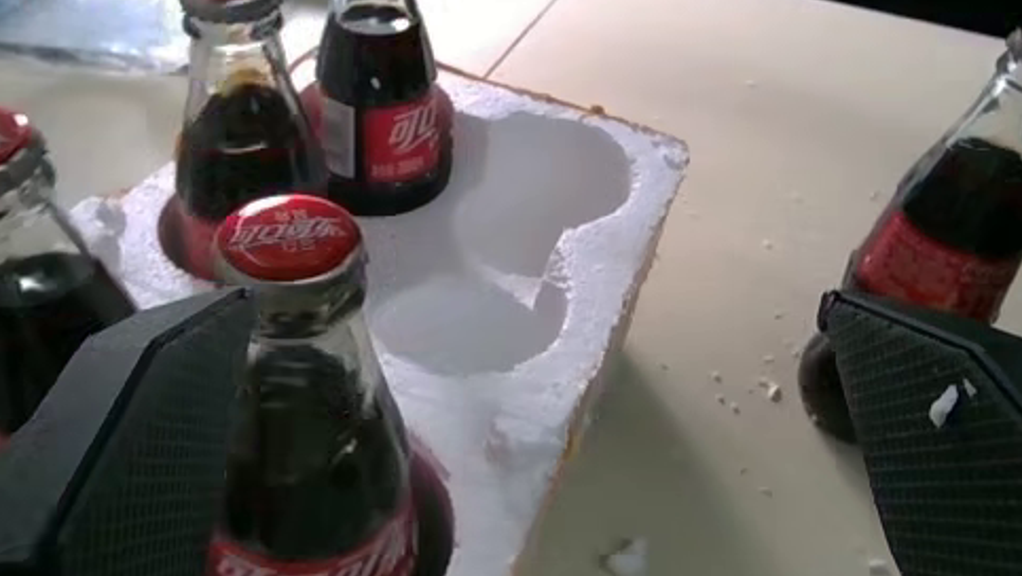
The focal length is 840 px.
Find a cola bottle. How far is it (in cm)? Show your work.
Position in the image: (381, 111)
Edge pixels: (319, 63), (427, 42)
Size in pixels = sqrt((427 - 319)^2 + (63 - 42)^2) = 110 px
Real size: about 4.1 cm
Distance = focal length * real size / size in pixels = 840 * 4.1 / 110 = 31.3 cm
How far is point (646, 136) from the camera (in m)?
0.329
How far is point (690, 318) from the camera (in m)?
0.394
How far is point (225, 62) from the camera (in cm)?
23.9
